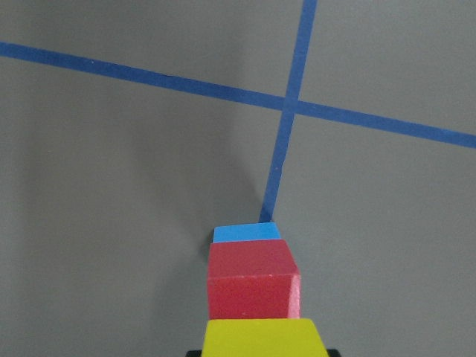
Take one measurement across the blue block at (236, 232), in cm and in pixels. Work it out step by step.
Actual span: about 4.8 cm
Opposite edges: (214, 234), (278, 230)
Apparent span = sqrt((278 - 214)^2 + (234 - 230)^2) = 64 px
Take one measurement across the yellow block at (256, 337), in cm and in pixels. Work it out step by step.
Actual span: about 4.8 cm
Opposite edges: (204, 337), (320, 337)
Apparent span = 320 - 204 = 116 px
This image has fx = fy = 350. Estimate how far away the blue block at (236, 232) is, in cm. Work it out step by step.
Distance = focal length * actual span / apparent span = 350 * 4.8 / 64 = 26.2 cm
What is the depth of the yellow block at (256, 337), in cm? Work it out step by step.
Distance = focal length * actual span / apparent span = 350 * 4.8 / 116 = 14.5 cm
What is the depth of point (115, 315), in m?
0.288
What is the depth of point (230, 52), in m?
0.251
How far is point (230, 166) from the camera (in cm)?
26.8
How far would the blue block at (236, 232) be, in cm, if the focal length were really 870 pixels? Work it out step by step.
Distance = focal length * actual span / apparent span = 870 * 4.8 / 64 = 65.2 cm
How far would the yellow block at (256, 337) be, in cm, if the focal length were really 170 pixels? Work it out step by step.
Distance = focal length * actual span / apparent span = 170 * 4.8 / 116 = 7.0 cm
